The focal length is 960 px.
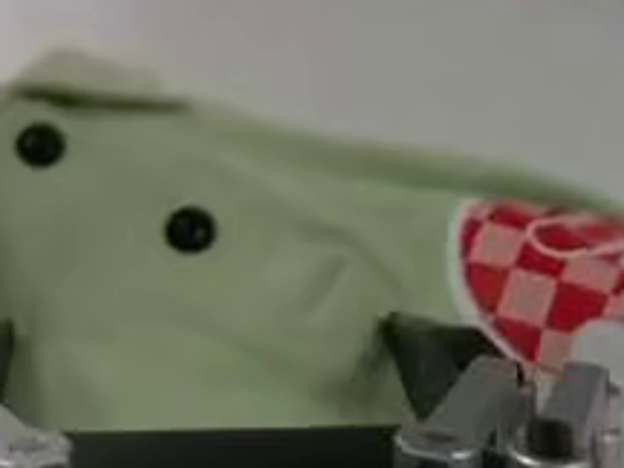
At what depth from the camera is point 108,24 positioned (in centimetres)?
47.6

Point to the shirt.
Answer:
(197,290)

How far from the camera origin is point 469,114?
0.413 meters

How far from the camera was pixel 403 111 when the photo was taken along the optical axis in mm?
413

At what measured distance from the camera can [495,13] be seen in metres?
0.503

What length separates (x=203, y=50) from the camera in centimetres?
45.7

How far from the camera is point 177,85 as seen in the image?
423 mm

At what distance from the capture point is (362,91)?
1.402 feet
